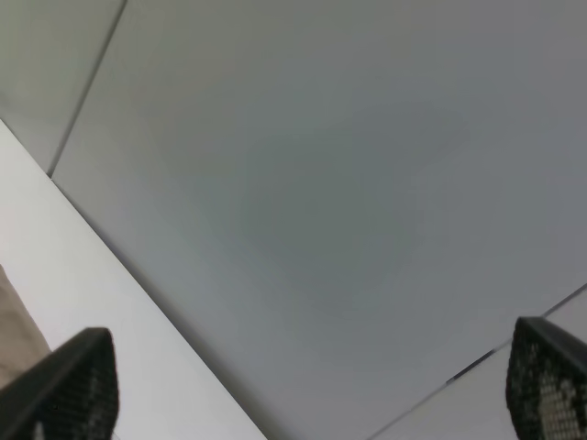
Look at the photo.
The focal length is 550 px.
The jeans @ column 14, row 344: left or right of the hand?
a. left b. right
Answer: a
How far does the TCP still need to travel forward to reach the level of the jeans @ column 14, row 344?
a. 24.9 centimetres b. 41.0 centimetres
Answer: a
